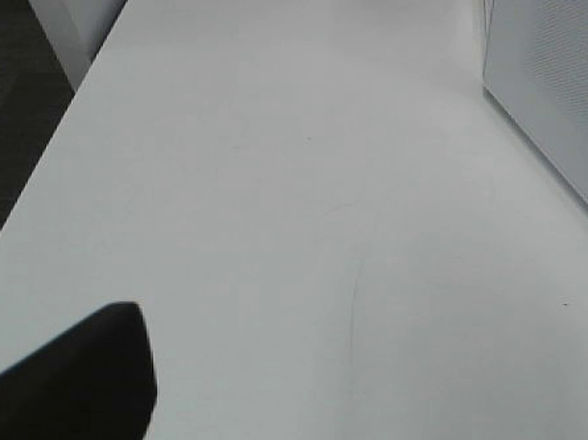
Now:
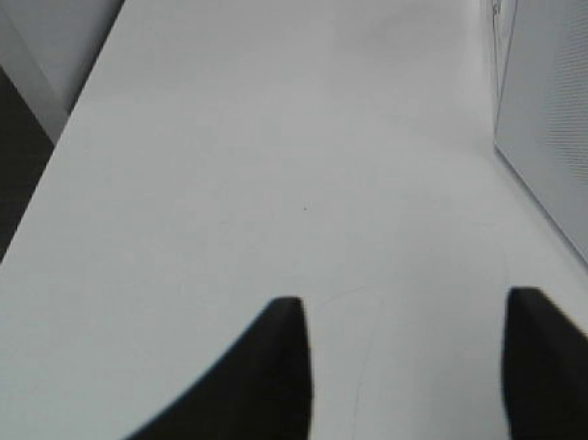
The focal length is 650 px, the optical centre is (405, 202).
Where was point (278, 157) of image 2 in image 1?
[284, 98]
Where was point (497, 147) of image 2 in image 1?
[485, 88]
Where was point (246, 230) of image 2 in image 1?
[254, 155]
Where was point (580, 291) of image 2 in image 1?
[559, 206]
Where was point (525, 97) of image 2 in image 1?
[509, 30]
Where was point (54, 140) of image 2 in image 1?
[75, 87]
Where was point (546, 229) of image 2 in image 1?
[529, 157]
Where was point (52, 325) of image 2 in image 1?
[75, 229]
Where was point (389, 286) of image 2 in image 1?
[385, 201]
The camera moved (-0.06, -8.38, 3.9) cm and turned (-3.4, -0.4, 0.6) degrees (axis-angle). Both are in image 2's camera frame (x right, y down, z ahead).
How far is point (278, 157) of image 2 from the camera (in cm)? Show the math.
In image 1: (284, 98)
Lens distortion: small
With the camera's turn undone = (284, 98) rotated by (3.4, 0.4, -0.6) degrees = (286, 59)
Parallax in y = 59 - 157 = -98 px
Pixels from centre = 59 - 202 = -143 px
Depth = (focal length * move down - pixels from centre * move ahead) / parallax = (650 * (-8.38) - (-143) * 3.9) / (-98) = (-5447 - (-557.7)) / (-98) = -4889.3 / (-98) = 49.9 cm
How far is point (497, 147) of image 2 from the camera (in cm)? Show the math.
In image 1: (485, 88)
Lens distortion: small
With the camera's turn undone = (485, 88) rotated by (3.4, 0.4, -0.6) degrees = (489, 47)
Parallax in y = 47 - 147 = -100 px
Pixels from centre = 47 - 202 = -155 px
Depth = (focal length * move down - pixels from centre * move ahead) / parallax = (650 * (-8.38) - (-155) * 3.9) / (-100) = (-5447 - (-604.5)) / (-100) = -4842.5 / (-100) = 48.4 cm
